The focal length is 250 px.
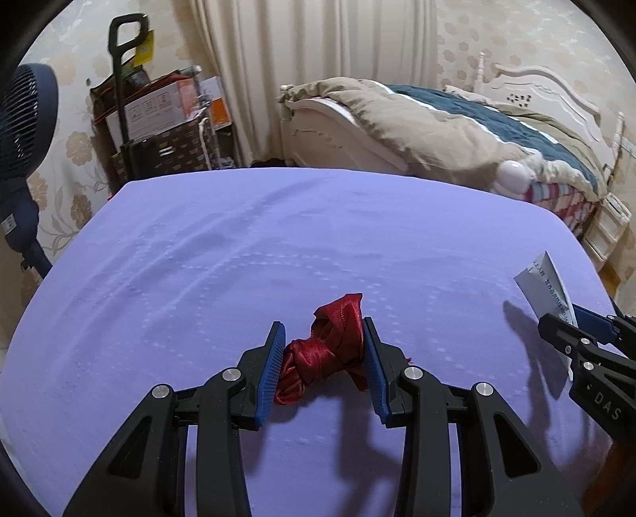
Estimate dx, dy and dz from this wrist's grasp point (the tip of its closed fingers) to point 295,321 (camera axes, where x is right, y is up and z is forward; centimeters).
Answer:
(-1.6, 0.0, 2.4)

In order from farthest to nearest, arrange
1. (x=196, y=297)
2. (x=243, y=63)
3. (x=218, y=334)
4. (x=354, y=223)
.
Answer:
(x=243, y=63) → (x=354, y=223) → (x=196, y=297) → (x=218, y=334)

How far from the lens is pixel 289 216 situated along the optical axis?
23.5 centimetres

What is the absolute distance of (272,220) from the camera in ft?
0.76

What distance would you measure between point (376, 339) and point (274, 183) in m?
0.25

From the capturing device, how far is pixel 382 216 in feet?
0.76

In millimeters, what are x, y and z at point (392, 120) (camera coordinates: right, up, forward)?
(162, 331, 463)

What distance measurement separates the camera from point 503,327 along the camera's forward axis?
0.455 feet

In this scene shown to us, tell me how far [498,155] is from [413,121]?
20.9cm

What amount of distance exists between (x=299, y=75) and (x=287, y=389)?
1915mm

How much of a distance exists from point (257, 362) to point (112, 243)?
281 millimetres

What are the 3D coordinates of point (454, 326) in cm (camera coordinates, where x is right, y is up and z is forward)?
(9.1, -4.0, 14.5)

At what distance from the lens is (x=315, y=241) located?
20.8 cm

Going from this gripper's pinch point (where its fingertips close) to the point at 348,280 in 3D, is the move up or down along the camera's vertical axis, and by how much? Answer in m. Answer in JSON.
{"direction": "up", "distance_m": 0.025}

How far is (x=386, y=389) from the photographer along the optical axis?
0.07 m

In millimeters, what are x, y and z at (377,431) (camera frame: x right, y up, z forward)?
(30, -86, 104)

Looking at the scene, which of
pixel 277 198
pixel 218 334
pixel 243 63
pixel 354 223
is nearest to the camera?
pixel 218 334

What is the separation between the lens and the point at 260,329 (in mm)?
150

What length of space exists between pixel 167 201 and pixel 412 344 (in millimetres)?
330

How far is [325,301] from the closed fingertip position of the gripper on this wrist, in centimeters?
3.7

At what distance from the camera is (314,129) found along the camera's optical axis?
1.01 meters

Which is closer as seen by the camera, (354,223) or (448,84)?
(354,223)

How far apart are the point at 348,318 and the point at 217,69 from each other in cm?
180.3

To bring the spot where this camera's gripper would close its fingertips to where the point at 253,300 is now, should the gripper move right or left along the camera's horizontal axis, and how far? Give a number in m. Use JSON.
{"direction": "left", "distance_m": 0.047}

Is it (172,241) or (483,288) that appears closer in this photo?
(483,288)

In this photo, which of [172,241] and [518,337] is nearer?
[518,337]

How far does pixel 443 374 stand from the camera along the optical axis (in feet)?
0.41
